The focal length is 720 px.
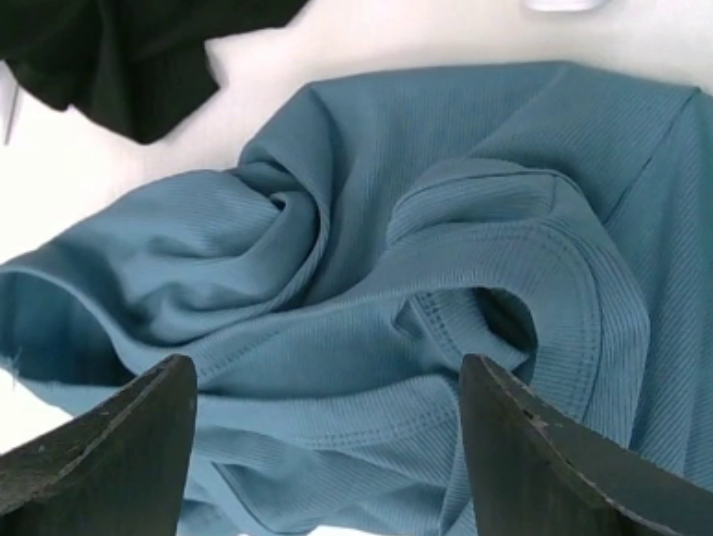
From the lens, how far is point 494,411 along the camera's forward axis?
12.0 cm

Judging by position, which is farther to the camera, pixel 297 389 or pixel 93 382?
pixel 93 382

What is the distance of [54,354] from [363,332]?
14.7 cm

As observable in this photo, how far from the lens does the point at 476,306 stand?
0.230 metres

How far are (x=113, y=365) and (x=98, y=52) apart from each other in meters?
0.140

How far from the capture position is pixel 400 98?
273mm

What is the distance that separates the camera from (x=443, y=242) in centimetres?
21.3

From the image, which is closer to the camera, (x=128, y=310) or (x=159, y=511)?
(x=159, y=511)

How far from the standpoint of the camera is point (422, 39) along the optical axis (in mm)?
281

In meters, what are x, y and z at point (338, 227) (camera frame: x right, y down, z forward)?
(-0.007, -0.015, 0.271)

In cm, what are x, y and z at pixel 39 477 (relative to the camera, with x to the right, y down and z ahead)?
(-3.7, 2.4, 8.3)

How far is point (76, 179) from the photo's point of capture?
360 millimetres

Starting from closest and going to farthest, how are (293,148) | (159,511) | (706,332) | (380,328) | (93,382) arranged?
(159,511) < (706,332) < (380,328) < (293,148) < (93,382)

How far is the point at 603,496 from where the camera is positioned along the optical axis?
80mm

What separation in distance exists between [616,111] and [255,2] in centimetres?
15.7

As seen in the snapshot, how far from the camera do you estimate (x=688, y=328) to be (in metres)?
0.215

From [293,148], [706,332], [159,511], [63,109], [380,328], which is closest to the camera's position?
[159,511]

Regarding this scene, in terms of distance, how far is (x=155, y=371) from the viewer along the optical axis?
0.426 feet

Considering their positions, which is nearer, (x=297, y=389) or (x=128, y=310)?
(x=297, y=389)

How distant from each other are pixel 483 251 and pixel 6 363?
20.0 cm

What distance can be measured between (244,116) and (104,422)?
0.232m

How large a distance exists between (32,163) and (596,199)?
0.285 meters

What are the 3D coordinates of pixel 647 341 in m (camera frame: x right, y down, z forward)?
(0.083, 0.021, 0.208)
